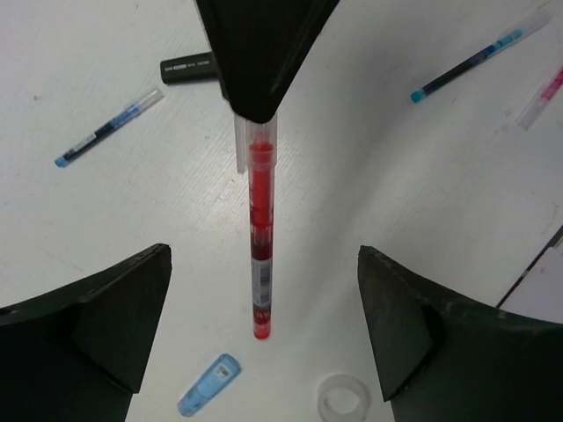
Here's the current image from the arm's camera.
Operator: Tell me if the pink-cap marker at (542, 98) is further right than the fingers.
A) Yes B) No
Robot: A) Yes
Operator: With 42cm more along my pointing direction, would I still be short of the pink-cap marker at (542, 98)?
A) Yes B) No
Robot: B) No
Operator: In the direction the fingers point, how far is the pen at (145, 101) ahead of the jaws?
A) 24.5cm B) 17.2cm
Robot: A) 24.5cm
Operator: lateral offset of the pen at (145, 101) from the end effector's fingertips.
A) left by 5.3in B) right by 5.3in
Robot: A) left by 5.3in
